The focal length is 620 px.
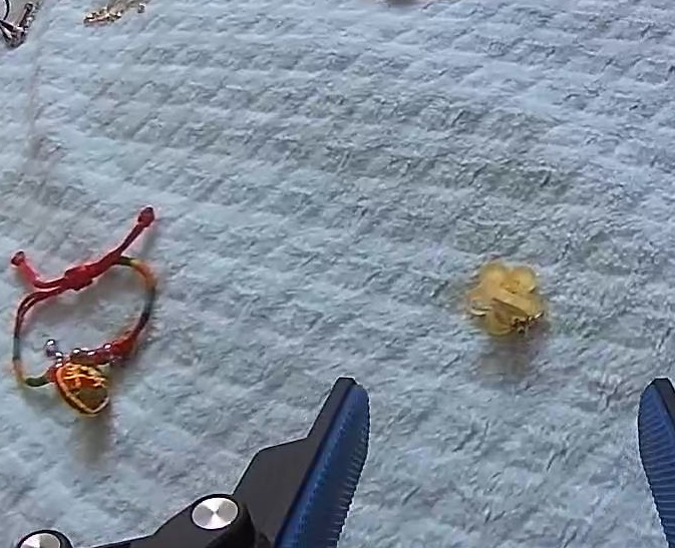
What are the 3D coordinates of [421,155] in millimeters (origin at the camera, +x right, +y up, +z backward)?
(26, 37, -192)

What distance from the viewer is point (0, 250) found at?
0.811 ft

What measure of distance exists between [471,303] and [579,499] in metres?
0.06

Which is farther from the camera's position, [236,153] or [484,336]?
[236,153]

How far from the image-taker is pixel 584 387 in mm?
147

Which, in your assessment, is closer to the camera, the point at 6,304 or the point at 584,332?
the point at 584,332

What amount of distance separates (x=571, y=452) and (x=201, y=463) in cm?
10.6

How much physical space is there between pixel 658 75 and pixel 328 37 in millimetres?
124

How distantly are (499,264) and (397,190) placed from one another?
41mm

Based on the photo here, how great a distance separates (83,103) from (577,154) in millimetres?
220

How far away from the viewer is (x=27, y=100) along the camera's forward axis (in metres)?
0.29

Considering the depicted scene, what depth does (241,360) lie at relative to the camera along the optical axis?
0.18 meters

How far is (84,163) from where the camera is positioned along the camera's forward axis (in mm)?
247

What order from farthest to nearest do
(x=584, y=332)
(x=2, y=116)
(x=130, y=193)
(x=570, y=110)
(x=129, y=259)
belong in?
(x=2, y=116) > (x=130, y=193) > (x=129, y=259) > (x=570, y=110) > (x=584, y=332)

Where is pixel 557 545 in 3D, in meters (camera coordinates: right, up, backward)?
(0.050, -0.068, -0.134)

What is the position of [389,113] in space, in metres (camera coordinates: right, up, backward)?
(0.016, 0.053, -0.201)

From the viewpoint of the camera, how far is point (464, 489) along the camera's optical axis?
0.15 meters

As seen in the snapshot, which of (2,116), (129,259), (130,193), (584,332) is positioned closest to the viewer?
(584,332)

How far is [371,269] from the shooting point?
0.18 metres

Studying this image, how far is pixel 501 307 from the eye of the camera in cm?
16.0

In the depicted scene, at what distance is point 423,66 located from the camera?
20.5cm

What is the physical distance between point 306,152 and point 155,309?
73mm

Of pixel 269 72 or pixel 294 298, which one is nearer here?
pixel 294 298
